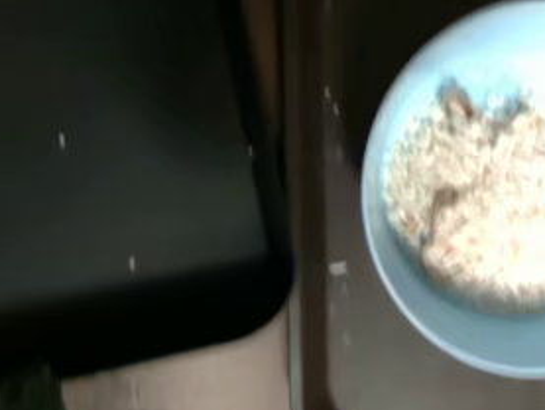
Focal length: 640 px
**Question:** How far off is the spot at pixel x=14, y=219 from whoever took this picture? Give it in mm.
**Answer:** It's roughly 242 millimetres from the lens.

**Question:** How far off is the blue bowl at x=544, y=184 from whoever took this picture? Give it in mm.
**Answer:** It's roughly 227 millimetres from the lens.

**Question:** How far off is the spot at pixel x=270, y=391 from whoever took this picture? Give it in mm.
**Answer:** It's roughly 254 millimetres from the lens.

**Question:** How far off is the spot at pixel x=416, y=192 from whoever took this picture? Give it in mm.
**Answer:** It's roughly 231 millimetres from the lens.

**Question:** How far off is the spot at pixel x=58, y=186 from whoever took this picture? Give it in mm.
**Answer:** It's roughly 241 millimetres from the lens.

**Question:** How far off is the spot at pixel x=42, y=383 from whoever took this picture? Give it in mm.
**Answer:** It's roughly 96 millimetres from the lens.

